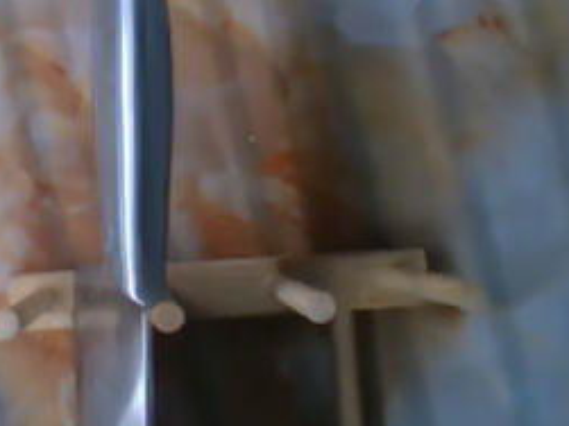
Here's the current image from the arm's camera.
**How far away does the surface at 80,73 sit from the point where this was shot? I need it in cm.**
approx. 38.8 cm

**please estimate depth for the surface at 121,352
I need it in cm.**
approx. 31.0 cm

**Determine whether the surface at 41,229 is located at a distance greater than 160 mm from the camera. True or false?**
true

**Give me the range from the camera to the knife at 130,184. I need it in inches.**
approx. 11.7 in

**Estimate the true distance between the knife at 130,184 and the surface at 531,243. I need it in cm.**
approx. 18.0 cm

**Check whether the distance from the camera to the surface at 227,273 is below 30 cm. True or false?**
false

